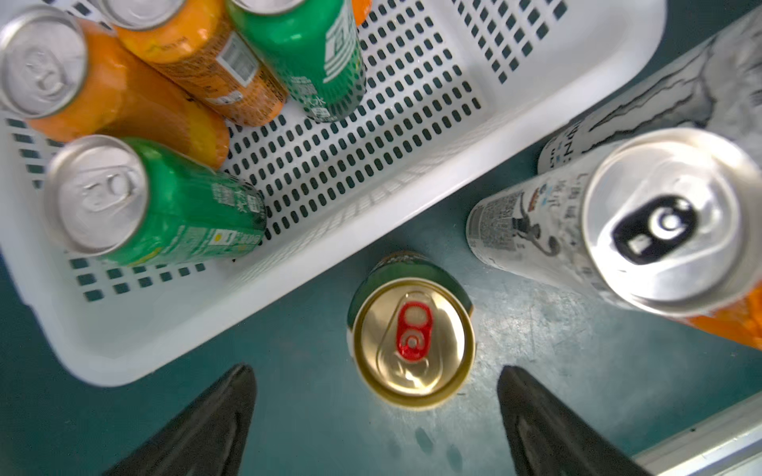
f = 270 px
Fingers up or down in cam image for the white perforated plastic basket near (485, 71): up
gripper tip distance to the tall silver can near (636, 227): 10 centimeters
L/R of the white perforated plastic basket near (485, 71) w.r.t. gripper: right
the white perforated plastic basket near (485, 71) along-axis distance ahead of gripper: 19 centimeters
